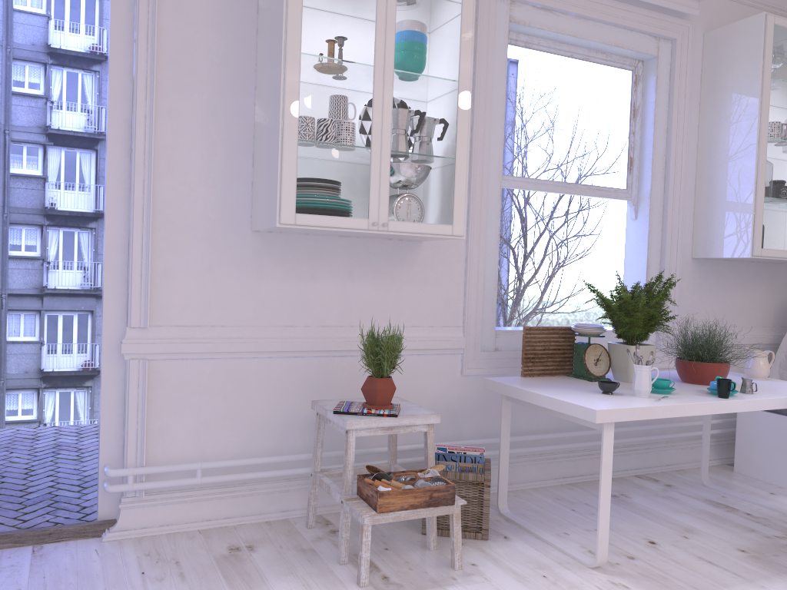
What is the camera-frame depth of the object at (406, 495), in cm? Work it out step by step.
Opposite edges: (357, 494), (455, 485)
True span across the line of sight ~ 35.9 cm
Span in the image = sqrt((455 - 357)**2 + (494 - 485)**2) = 98 px
Focal length ~ 680 px
Depth = focal length * true span / span in the image = 680 * 35.9 / 98 = 249.1 cm
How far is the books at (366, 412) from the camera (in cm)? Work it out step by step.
Opposite edges: (333, 410), (398, 413)
True span across the line of sight ~ 25.5 cm
Span in the image = sqrt((398 - 333)**2 + (413 - 410)**2) = 65 px
Depth = focal length * true span / span in the image = 680 * 25.5 / 65 = 266.8 cm
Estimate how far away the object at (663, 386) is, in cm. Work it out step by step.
Opposite edges: (651, 389), (675, 389)
True span across the line of sight ~ 10.0 cm
Span in the image = 675 - 651 = 24 px
Depth = focal length * true span / span in the image = 680 * 10.0 / 24 = 283.3 cm
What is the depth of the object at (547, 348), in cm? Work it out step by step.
Opposite edges: (521, 351), (574, 351)
True span across the line of sight ~ 24.9 cm
Span in the image = 574 - 521 = 53 px
Depth = focal length * true span / span in the image = 680 * 24.9 / 53 = 319.5 cm
